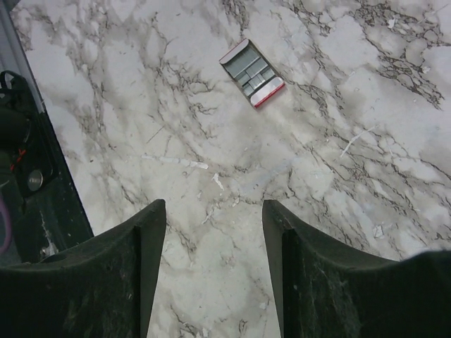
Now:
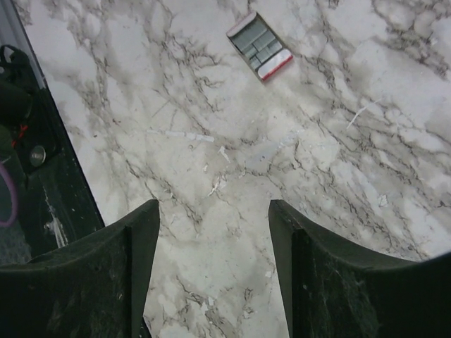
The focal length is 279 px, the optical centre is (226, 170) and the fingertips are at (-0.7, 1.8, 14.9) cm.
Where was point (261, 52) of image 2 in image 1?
[254, 79]
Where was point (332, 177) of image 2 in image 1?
[326, 206]
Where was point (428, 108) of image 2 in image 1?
[422, 137]
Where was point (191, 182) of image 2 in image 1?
[185, 209]
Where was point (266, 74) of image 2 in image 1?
[259, 101]
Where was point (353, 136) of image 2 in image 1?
[347, 164]
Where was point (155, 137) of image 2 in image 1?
[150, 163]
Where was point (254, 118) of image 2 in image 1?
[248, 145]
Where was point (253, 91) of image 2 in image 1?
[246, 118]
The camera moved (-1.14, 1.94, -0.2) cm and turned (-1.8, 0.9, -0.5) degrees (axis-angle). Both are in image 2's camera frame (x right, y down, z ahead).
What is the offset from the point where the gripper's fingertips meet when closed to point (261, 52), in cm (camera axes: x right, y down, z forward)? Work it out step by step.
Match in image 1: (254, 79)
Lens distortion: small
With the camera's turn undone = (254, 79) rotated by (1.8, -0.9, 0.5) degrees = (251, 70)
Shift in y = 70 - 52 = 18 px
Pixels from centre = 70 - 170 = -100 px
Depth = (focal length * move down - pixels from centre * move ahead) / shift = (279 * 1.94 - (-100) * (-0.2)) / 18 = (541.26 - 20) / 18 = 521.26 / 18 = 29.0 cm
Right of the camera = (x - centre x) * depth / focal length = (261 - 226) * 29.0 / 279 = 3.6 cm
Down from the camera = (y - centre y) * depth / focal length = (52 - 170) * 29.0 / 279 = -12.3 cm
From the fingertips = (right, down, depth) - fingertips = (3.6, -12.3, 29.0) - (-0.7, 1.8, 14.9) = (4.3, -14.1, 14.1) cm
Between the fingers? no
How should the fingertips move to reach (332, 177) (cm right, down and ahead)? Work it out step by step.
Match in image 1: (326, 206)
Lens distortion: small
With the camera's turn undone = (326, 206) rotated by (1.8, -0.9, 0.5) degrees = (320, 198)
Shift in y = 198 - 177 = 21 px
Pixels from centre = 198 - 170 = 28 px
Depth = (focal length * move down - pixels from centre * move ahead) / shift = (279 * 1.94 - 28 * (-0.2)) / 21 = (541.26 - (-5.6)) / 21 = 546.86 / 21 = 26.0 cm
Right of the camera = (x - centre x) * depth / focal length = (332 - 226) * 26.0 / 279 = 9.9 cm
Down from the camera = (y - centre y) * depth / focal length = (177 - 170) * 26.0 / 279 = 0.7 cm
From the fingertips = (right, down, depth) - fingertips = (9.9, 0.7, 26.0) - (-0.7, 1.8, 14.9) = (10.6, -1.1, 11.1) cm
Between the fingers? no
